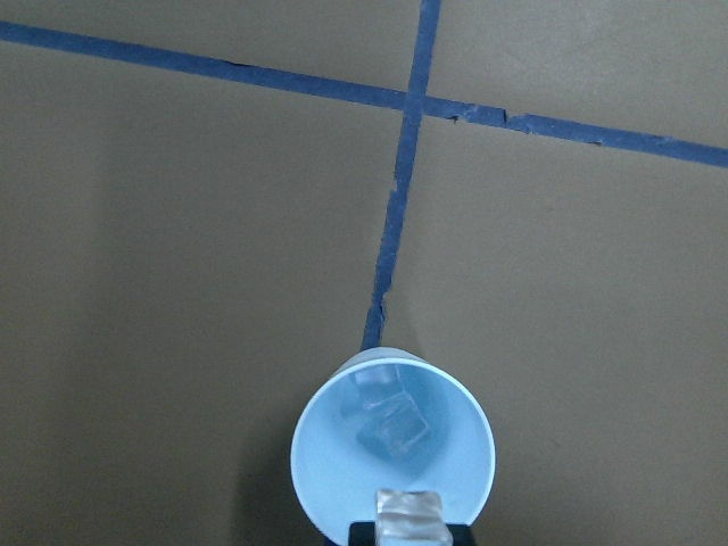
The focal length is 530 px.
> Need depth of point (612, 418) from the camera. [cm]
Approximately 28.0 cm.
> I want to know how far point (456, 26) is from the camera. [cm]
About 27.3 cm from the camera.
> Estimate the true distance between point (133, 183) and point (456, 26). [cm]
About 18.8 cm apart.
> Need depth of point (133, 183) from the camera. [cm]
That's 27.7 cm.
